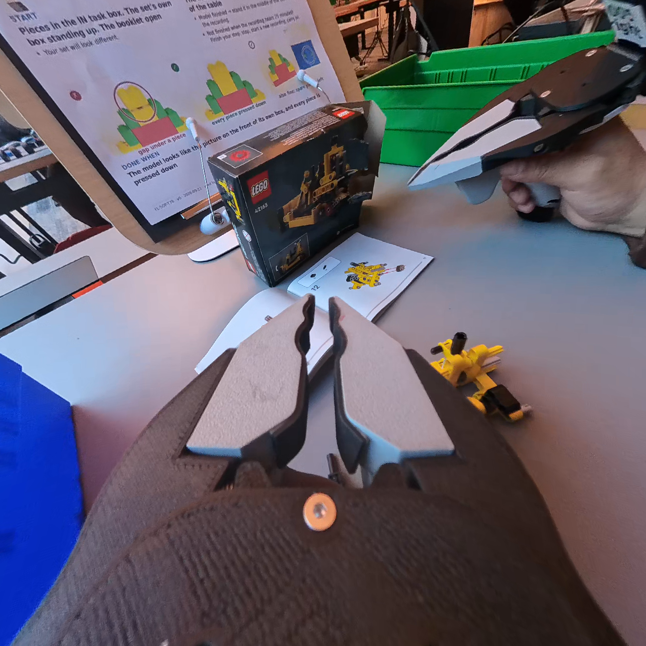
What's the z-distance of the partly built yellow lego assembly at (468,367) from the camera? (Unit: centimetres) 17.1 centimetres
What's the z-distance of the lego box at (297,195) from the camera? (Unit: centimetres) 24.8 centimetres
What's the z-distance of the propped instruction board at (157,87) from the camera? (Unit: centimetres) 24.0 centimetres
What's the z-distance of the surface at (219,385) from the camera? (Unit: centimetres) 8.1 centimetres
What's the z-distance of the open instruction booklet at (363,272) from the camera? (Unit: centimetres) 28.3 centimetres
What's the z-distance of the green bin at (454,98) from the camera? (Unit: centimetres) 33.0 centimetres
